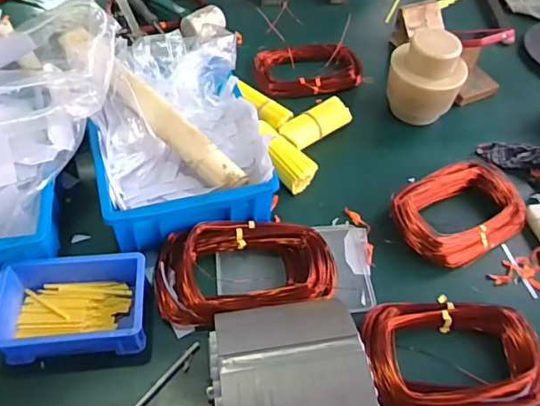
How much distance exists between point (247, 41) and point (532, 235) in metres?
0.568

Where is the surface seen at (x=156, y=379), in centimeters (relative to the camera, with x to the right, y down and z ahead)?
(-11.8, 18.4, 52.8)

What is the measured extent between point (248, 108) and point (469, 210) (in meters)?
0.341

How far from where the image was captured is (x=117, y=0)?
3.005ft

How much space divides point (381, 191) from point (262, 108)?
21.3 centimetres

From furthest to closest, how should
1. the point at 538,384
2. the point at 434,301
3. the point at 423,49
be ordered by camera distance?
the point at 423,49, the point at 434,301, the point at 538,384

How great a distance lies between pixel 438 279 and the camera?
623 millimetres

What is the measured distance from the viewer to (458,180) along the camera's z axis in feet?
2.265

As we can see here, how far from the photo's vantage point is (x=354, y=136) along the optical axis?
763 mm

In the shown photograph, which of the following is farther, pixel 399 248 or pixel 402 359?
pixel 399 248

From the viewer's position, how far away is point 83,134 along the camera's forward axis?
0.620 m

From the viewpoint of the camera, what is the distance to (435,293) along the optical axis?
1.999 ft

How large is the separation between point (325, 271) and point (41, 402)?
12.89 inches

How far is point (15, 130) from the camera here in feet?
2.019

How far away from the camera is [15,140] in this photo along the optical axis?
2.002 feet

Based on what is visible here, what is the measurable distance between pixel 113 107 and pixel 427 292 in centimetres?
45.2

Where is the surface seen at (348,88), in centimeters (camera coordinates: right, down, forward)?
(13.4, -19.4, 84.7)

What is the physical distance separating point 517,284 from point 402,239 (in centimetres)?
15.3

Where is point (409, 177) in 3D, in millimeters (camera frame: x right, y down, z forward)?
(207, -38, 733)

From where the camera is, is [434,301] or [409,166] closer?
[434,301]

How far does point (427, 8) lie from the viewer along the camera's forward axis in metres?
0.899

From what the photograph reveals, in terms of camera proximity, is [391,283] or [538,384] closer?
[538,384]

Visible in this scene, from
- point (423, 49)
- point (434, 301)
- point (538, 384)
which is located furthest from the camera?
point (423, 49)
